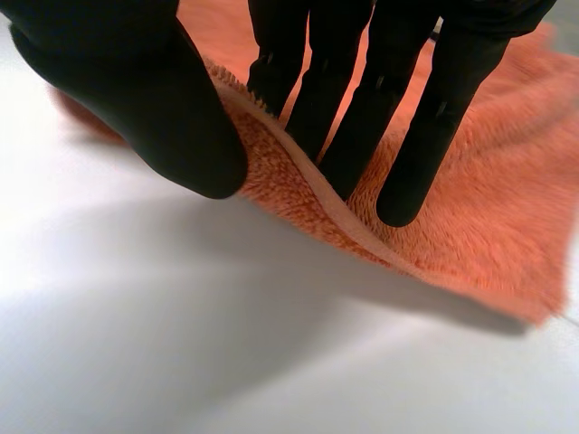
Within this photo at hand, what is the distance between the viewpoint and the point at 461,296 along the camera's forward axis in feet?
0.634

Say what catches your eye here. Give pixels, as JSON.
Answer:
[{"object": "orange towel", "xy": [453, 235]}]

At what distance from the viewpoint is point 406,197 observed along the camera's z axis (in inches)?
5.32
